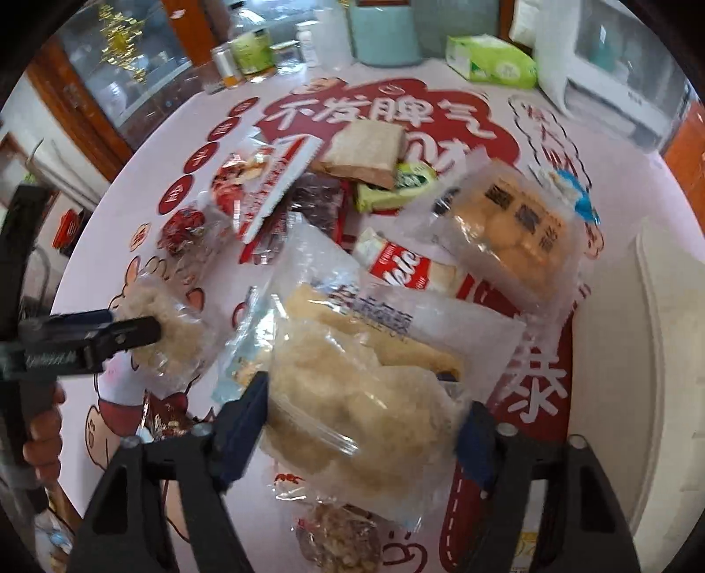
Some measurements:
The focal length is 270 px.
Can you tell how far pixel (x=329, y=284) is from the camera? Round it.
5 inches
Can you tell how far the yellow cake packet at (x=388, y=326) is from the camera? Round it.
5 inches
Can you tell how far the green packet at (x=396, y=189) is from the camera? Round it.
7 inches
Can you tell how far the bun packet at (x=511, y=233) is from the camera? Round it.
5 inches
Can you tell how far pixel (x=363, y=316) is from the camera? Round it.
5 inches
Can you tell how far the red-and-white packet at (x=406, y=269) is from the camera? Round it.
6 inches
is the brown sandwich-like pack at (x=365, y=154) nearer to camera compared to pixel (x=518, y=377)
no
